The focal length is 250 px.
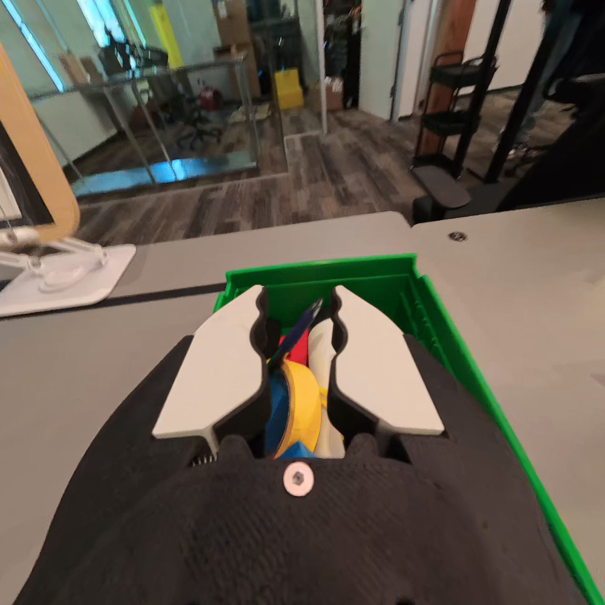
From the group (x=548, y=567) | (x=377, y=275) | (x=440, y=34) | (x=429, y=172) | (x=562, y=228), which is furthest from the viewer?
(x=440, y=34)

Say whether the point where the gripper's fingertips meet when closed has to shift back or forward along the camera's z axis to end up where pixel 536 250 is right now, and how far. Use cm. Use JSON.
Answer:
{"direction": "forward", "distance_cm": 30.1}

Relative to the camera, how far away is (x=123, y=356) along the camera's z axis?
35.0 centimetres

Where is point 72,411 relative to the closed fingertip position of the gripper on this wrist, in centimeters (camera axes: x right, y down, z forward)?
(-27.2, 13.7, 15.7)

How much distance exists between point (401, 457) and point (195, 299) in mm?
406

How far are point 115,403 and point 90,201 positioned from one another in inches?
134.01

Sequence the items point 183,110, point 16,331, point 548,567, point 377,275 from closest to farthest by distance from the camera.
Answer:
1. point 548,567
2. point 377,275
3. point 16,331
4. point 183,110

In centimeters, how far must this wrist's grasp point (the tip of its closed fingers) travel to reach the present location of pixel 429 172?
87.5

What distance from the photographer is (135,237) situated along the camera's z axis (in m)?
2.070

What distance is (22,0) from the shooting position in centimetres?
342.9

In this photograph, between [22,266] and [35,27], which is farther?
[35,27]

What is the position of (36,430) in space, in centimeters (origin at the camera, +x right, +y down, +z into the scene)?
(-30.6, 14.7, 29.1)

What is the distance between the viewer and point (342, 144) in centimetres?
301.8

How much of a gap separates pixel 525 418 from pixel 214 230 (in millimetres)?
2073

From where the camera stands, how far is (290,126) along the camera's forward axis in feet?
12.558

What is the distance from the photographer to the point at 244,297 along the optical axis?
0.116m

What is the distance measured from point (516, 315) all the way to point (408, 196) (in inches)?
74.71

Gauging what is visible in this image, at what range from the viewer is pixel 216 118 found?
403.2 centimetres

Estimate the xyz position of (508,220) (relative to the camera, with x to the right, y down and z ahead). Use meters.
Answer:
(0.418, -0.166, 0.515)

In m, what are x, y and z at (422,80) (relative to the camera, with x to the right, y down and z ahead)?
(1.621, -3.014, 3.441)

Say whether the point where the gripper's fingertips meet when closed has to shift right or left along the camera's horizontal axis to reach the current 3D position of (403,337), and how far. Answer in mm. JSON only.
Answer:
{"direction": "right", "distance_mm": 38}

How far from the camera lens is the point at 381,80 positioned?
3.340 meters

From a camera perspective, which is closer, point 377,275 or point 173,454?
point 173,454

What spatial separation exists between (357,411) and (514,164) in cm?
291.7

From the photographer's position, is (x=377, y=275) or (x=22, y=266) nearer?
(x=377, y=275)

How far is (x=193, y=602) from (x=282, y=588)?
0.013 m

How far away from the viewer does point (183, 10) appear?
414.5 centimetres
